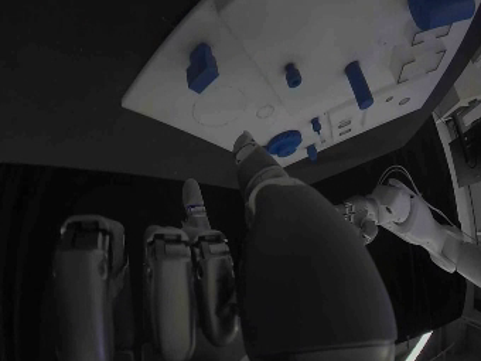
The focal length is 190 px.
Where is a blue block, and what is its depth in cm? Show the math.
Pixel: (201, 71)
Edge pixels: (203, 43), (203, 91)
Span in the image = 91 − 43 = 48 px
Real span ≈ 3.1 cm
Depth = focal length × real span / span in the image = 190 × 3.1 / 48 = 12.3 cm
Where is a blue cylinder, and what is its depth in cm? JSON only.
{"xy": [364, 99], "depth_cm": 14.6}
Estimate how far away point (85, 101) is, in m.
0.132
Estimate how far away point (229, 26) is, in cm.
10.2
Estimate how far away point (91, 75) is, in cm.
11.4
